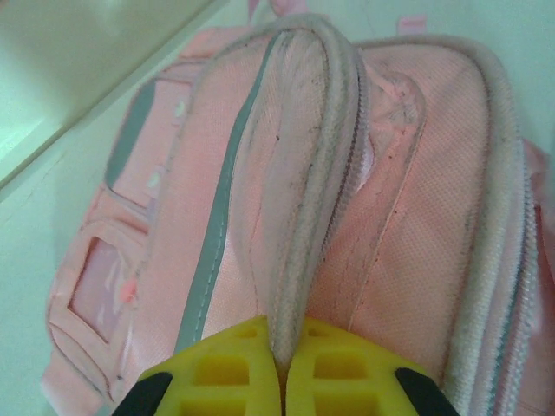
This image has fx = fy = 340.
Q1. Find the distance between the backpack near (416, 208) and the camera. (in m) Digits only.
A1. 0.090

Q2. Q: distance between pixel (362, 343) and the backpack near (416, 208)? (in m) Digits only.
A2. 0.038

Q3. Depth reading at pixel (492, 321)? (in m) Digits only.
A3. 0.075

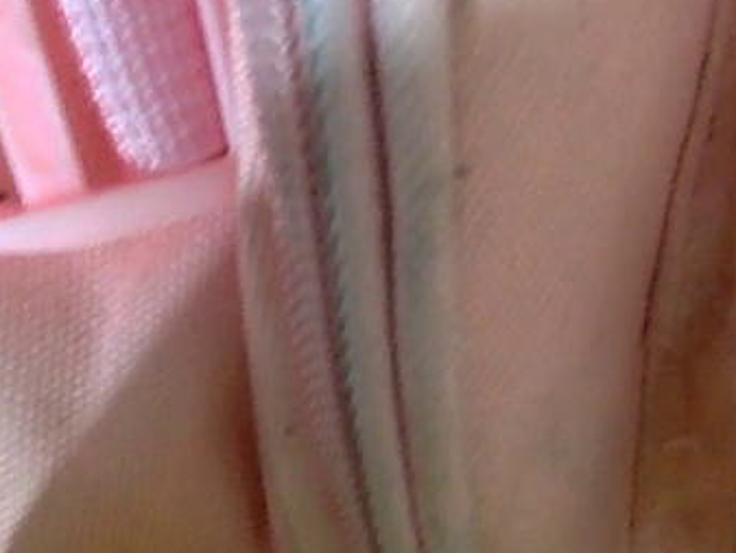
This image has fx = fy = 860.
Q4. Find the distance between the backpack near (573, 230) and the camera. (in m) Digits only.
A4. 0.073

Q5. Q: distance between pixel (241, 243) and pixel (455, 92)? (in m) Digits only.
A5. 0.020

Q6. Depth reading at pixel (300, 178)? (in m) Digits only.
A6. 0.062

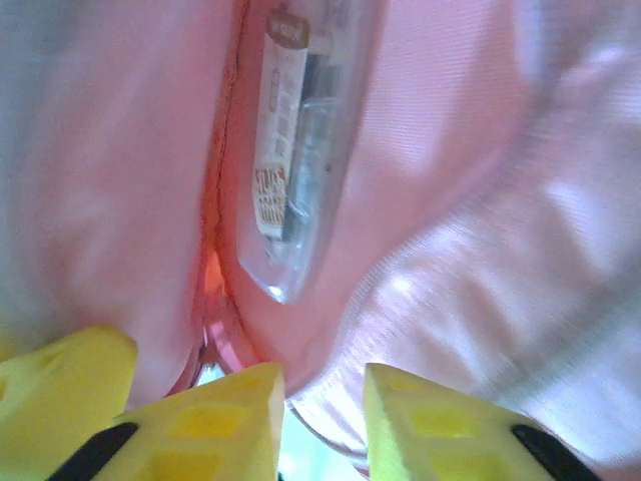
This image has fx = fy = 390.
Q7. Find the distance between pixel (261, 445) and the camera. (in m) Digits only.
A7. 0.067

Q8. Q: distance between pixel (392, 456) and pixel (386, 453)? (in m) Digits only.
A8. 0.005

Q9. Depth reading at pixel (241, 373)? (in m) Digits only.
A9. 0.085

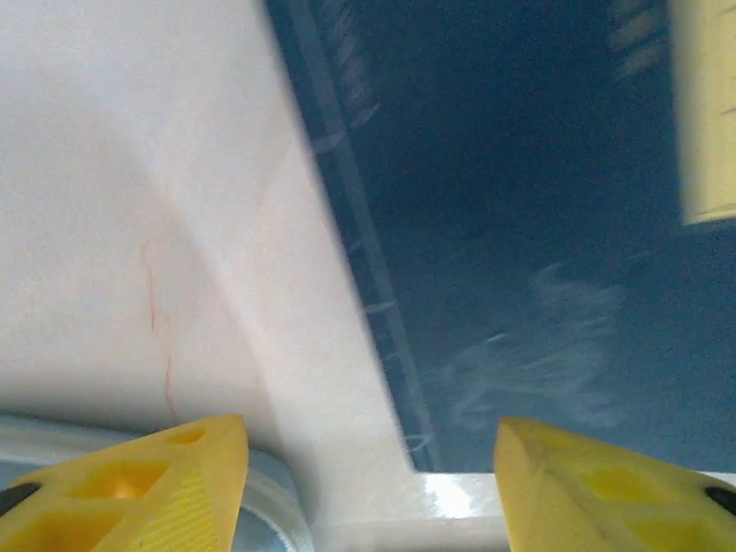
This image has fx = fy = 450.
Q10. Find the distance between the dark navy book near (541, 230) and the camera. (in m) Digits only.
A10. 0.112

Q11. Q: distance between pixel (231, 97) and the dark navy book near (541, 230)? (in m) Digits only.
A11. 0.092

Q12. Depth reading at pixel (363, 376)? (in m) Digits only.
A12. 0.156

